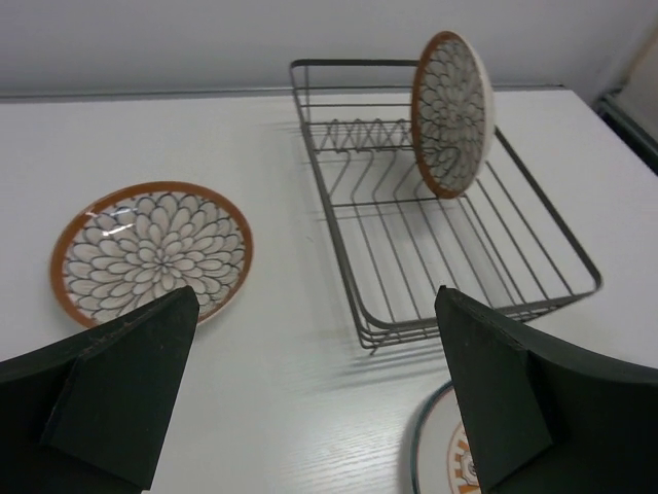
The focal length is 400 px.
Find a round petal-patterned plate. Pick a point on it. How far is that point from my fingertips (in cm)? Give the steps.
Where the fingertips would meet: at (314, 297), depth ≈ 14.9 cm
Round petal-patterned plate: at (151, 239), depth ≈ 47.0 cm
Ahead = object depth − fingertip depth = 47.0 − 14.9 = 32.1 cm
Right of the fingertips ≈ -20.6 cm
Down from the fingertips ≈ -2.8 cm
Distance = √(ahead² + right² + down²) = √(32.1² + (-20.6)² + (-2.8)²) = 38.2 cm
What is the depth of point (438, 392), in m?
0.40
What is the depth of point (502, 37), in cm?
79.7
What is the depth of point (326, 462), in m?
0.36
